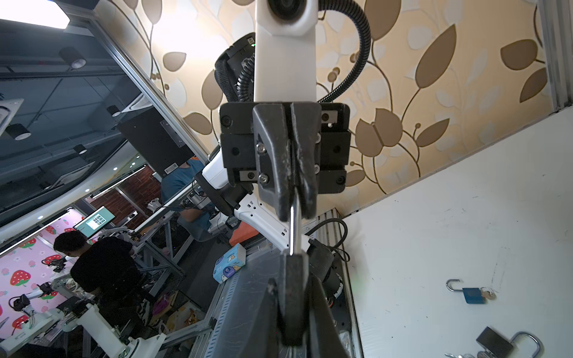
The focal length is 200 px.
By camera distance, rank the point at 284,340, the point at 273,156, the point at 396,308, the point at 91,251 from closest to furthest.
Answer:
the point at 284,340 → the point at 273,156 → the point at 396,308 → the point at 91,251

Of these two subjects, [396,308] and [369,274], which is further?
[369,274]

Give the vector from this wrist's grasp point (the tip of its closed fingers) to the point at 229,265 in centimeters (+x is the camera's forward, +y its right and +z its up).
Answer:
(75.4, -27.3, -31.5)

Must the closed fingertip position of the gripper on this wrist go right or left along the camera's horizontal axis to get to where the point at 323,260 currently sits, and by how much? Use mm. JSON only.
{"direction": "right", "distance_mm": 73}

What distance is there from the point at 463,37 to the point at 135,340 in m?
1.398

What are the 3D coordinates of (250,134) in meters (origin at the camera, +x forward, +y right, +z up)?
(0.152, -0.033, 0.028)

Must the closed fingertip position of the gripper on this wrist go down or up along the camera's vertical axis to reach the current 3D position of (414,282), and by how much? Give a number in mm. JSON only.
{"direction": "down", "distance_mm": 171}

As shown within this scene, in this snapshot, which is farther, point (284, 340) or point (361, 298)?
point (361, 298)

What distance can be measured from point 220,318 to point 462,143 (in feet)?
3.270

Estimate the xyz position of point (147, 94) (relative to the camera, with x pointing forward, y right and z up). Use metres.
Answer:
(0.663, -0.484, 0.248)

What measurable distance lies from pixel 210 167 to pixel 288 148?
0.341 m

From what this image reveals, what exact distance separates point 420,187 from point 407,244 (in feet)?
0.665

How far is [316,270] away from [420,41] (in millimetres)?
636

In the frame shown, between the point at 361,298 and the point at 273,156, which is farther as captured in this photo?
the point at 361,298

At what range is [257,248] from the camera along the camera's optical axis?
0.916 metres

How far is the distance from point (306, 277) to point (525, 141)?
2.536 ft

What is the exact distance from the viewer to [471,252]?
41.5cm

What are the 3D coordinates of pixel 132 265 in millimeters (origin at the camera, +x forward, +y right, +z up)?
(2062, -1658, -882)

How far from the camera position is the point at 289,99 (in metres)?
0.153

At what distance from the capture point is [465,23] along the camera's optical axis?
53.3cm

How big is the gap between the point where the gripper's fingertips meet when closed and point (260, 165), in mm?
78

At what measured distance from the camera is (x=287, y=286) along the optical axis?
0.076m

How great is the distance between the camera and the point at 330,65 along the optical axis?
59.8 centimetres

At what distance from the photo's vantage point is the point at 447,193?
21.87 inches

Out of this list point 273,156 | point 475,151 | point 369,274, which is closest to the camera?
point 273,156

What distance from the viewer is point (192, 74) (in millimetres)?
641

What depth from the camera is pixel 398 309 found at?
1.359 feet
